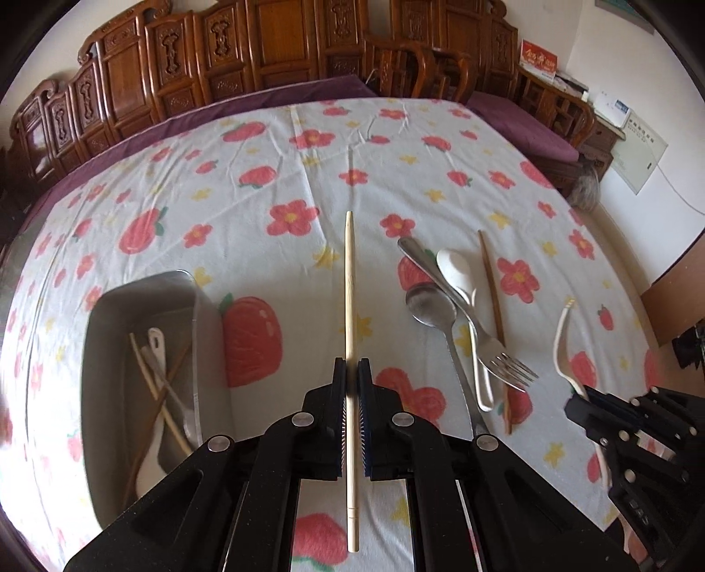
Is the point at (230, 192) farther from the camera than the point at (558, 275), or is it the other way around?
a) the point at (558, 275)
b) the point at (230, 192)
b) the point at (230, 192)

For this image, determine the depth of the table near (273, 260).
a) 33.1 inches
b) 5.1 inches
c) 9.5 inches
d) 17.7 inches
c) 9.5 inches

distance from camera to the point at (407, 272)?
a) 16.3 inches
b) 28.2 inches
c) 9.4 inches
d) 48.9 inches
c) 9.4 inches

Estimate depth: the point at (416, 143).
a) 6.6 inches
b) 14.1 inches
b) 14.1 inches

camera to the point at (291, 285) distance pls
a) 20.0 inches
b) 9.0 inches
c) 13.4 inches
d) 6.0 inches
b) 9.0 inches

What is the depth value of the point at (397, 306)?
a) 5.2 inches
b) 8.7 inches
b) 8.7 inches

